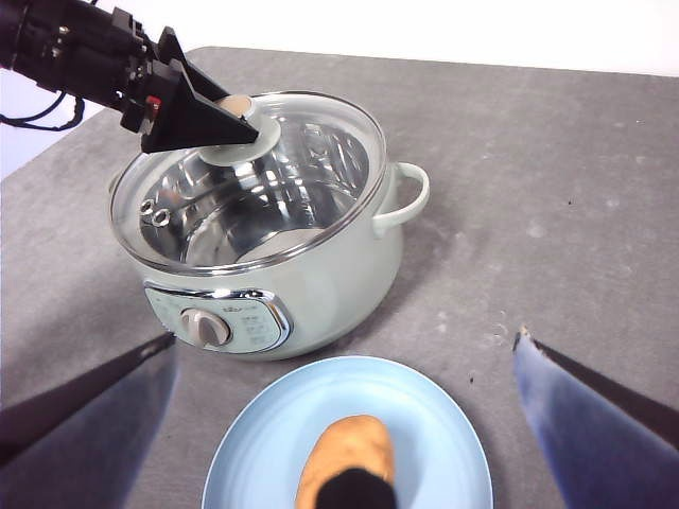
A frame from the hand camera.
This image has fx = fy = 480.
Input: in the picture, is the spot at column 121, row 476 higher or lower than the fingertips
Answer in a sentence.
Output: In the picture, the spot at column 121, row 476 appears lower than the fingertips.
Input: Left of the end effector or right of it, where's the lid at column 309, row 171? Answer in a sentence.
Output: For alignment with the lid at column 309, row 171, the direction of travel is left.
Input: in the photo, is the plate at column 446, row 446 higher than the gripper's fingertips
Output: No.
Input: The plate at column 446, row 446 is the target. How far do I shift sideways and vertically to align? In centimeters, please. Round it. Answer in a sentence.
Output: Centering the claw on the plate at column 446, row 446 means moving it 7 centimetres to the right and 19 centimetres down.
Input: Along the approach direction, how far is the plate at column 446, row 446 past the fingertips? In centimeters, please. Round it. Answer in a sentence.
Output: Projected onto the approach axis, the distance from the fingertips to the plate at column 446, row 446 comes to 16 centimetres.
